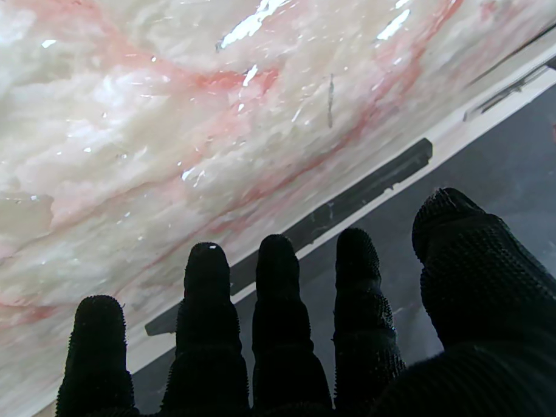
Q: Guess how far the spot at 39,14 is from the lens. In metres, please. Round it. Just the number.
A: 0.13
Q: Distance of the spot at 0,104 from the lens? In metres, please. Round it. Just the number.
A: 0.15
Q: Say how far the spot at 0,104 is from the spot at 39,14. In metres, please. Round it. Just the number.
A: 0.05
